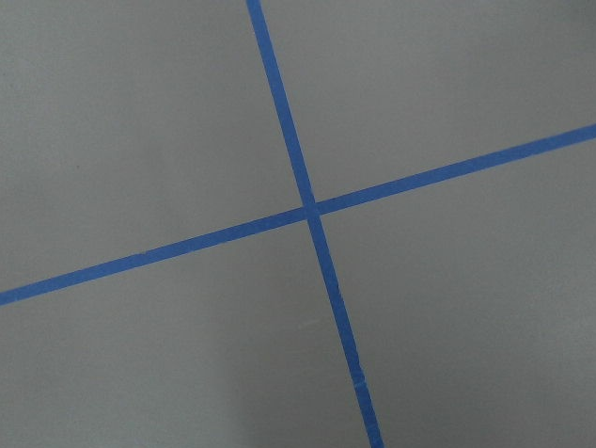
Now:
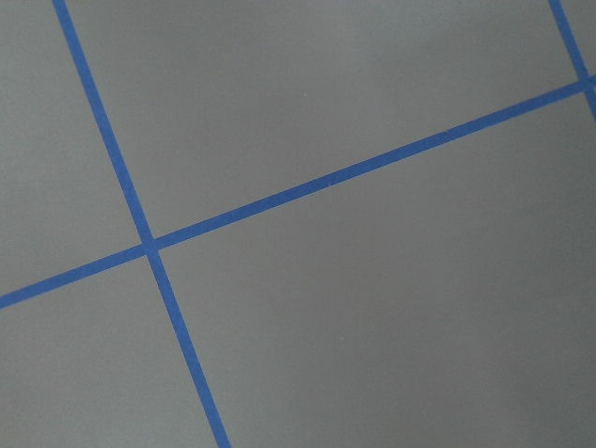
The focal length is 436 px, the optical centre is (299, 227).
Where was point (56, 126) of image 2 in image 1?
out of view
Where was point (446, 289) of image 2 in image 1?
[138, 420]
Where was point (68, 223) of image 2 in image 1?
out of view
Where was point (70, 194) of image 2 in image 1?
out of view
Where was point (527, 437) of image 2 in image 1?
out of view
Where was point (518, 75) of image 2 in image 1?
[237, 193]
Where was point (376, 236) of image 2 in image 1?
[68, 357]
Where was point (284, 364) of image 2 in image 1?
out of view
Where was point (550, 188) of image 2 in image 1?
[262, 324]
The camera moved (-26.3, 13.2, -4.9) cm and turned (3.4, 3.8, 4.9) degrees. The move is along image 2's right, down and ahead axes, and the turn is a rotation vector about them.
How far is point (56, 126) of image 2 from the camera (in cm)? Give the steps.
In image 1: out of view, so can't triangulate
Depth ≈ 37.0 cm
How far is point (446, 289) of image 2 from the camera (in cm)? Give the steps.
In image 1: (138, 420)
Lens distortion: small
Corrected for the turn = (138, 420) rotated by (-3.4, -3.8, -4.9) degrees = (118, 473)
Shift in x = 118 - 446 = -328 px
Pixels from centre = 118 - 299 = -181 px
Depth = (focal length * move right - pixels from centre * move ahead) / shift = (436 * (-26.3) - (-181) * (-4.9)) / (-328) = (-11466.8 - 886.9) / (-328) = -12353.7 / (-328) = 37.7 cm
